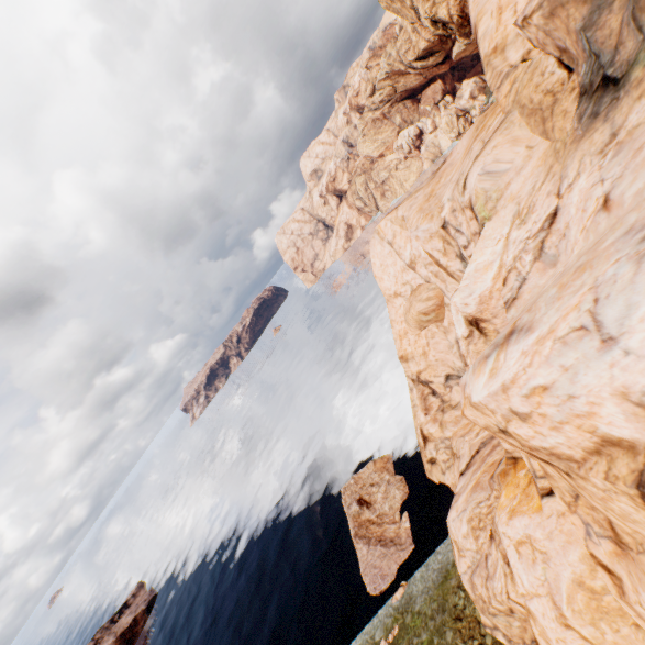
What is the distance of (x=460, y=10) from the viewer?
73311 millimetres

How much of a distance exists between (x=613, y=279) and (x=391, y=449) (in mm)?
40423

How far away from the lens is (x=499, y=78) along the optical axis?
59.2ft

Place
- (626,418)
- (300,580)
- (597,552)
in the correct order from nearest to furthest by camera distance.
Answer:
(626,418)
(597,552)
(300,580)

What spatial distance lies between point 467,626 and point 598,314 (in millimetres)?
25253

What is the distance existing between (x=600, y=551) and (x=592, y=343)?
661 centimetres

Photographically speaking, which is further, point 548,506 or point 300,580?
point 300,580

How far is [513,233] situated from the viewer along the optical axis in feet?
47.8

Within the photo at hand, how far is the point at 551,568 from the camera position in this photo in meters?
13.9

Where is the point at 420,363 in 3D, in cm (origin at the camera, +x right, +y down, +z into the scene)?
(1022, 423, 3596)

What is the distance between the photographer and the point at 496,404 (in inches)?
326

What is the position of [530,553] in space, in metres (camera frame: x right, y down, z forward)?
(9.10, 10.08, 14.85)

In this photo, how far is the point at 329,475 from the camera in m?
51.3

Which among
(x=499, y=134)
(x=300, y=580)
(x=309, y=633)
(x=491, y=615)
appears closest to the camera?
(x=499, y=134)

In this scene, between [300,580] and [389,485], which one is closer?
[389,485]

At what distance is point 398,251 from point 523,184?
52.7 ft

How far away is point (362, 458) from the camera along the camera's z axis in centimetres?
4695

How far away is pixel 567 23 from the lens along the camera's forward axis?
472 inches

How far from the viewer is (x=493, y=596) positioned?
56.5ft

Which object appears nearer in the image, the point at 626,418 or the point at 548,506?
the point at 626,418

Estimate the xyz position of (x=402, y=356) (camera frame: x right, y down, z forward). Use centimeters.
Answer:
(874, 369, 3749)

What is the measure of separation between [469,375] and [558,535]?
9416mm

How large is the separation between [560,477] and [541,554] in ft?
26.8
